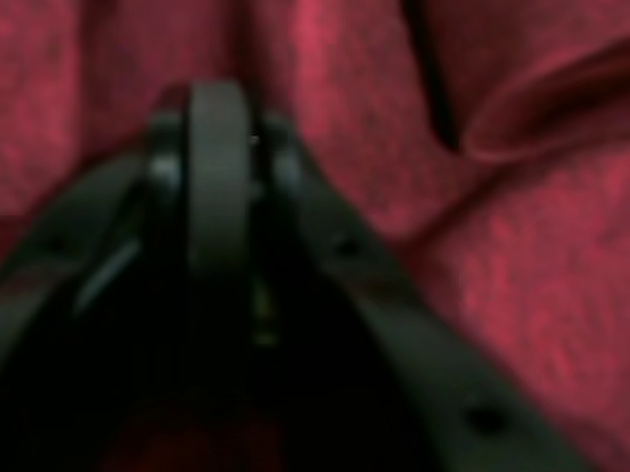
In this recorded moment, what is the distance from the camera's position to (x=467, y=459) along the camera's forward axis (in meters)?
0.063

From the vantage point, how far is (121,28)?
0.391 feet

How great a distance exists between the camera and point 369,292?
0.273 ft

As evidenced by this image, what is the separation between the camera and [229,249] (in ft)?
0.326

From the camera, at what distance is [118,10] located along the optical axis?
119 millimetres

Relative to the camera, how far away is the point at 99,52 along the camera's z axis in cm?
11.9
